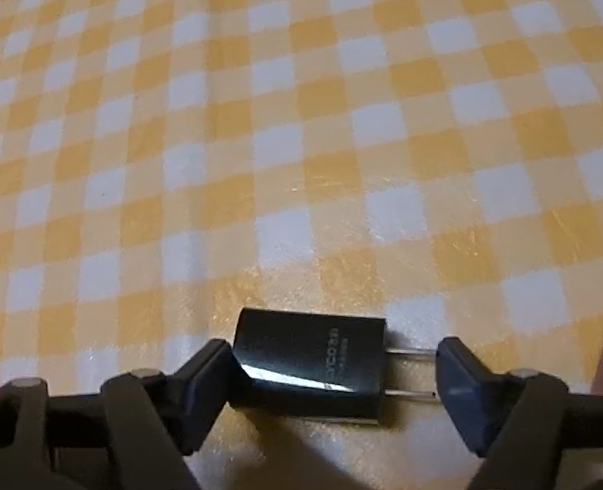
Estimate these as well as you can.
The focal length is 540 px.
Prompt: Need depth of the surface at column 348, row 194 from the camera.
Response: 0.192 meters

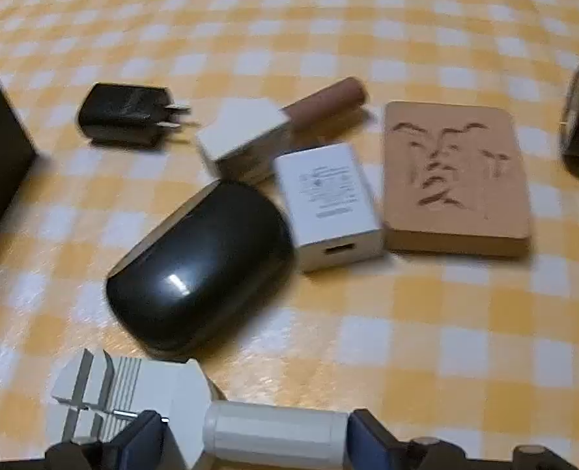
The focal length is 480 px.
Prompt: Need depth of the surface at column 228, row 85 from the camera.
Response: 0.266 meters

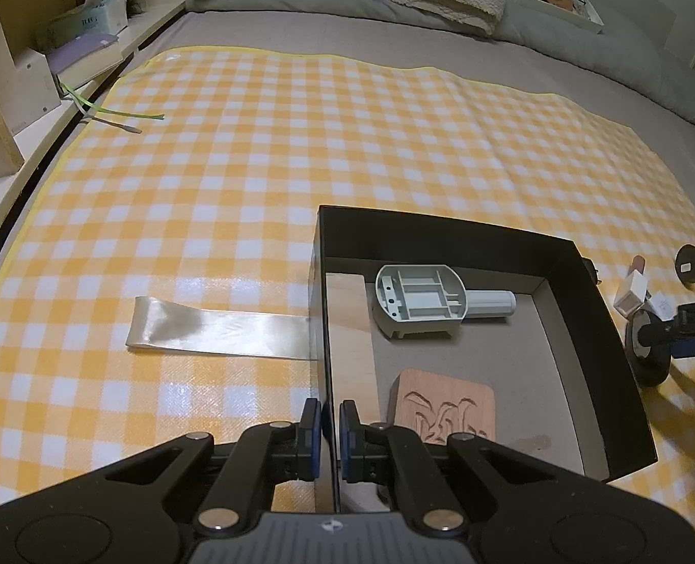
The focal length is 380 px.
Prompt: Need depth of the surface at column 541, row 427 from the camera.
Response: 0.228 meters

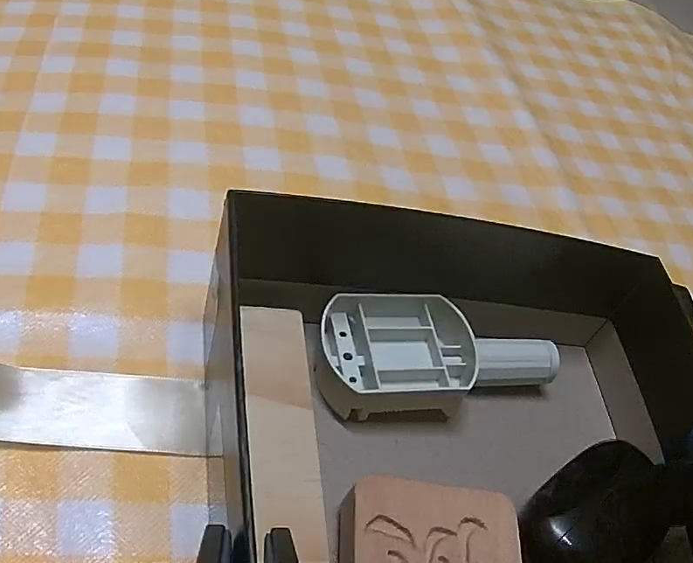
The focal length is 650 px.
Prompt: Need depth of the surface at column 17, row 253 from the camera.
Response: 0.254 meters

